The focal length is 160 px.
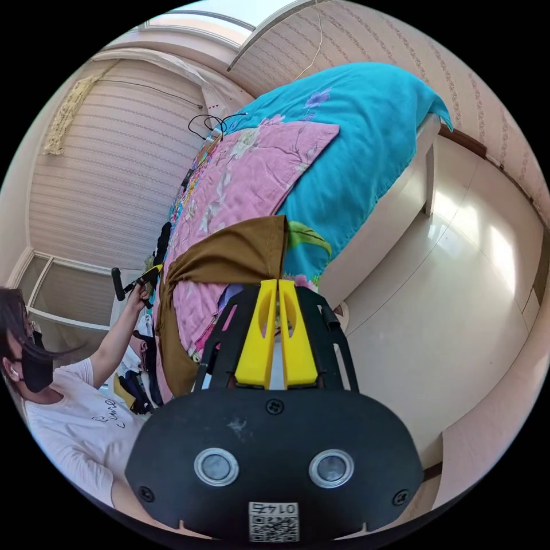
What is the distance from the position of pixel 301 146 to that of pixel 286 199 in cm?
10.1

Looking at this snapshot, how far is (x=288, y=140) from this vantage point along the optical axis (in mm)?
232

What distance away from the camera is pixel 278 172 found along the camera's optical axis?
0.237 metres

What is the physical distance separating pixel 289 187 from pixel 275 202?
0.106 feet

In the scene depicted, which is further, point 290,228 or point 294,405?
point 290,228

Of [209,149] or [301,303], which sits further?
[209,149]

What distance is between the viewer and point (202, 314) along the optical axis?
0.362m

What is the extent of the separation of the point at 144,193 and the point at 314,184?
225.2 centimetres

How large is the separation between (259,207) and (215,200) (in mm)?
264

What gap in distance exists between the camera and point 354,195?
19.4 cm

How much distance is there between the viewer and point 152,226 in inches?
68.03

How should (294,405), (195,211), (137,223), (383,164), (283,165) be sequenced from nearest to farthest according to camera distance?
(294,405)
(383,164)
(283,165)
(195,211)
(137,223)

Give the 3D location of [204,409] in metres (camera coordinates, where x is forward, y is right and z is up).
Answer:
(0.041, -0.024, -0.044)

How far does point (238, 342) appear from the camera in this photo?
0.072m

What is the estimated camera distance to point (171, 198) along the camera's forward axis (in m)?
1.636

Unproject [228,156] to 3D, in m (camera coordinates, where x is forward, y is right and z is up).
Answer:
(0.484, -0.174, 0.464)

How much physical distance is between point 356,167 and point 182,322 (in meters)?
0.575

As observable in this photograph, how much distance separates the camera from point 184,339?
1.478ft

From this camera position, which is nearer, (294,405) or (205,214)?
(294,405)

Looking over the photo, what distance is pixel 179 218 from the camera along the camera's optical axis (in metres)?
0.890

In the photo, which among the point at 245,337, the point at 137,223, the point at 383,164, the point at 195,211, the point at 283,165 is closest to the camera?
the point at 245,337

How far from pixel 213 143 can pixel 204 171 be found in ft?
0.738

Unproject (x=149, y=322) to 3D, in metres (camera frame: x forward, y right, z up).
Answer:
(1.014, -0.980, -0.327)
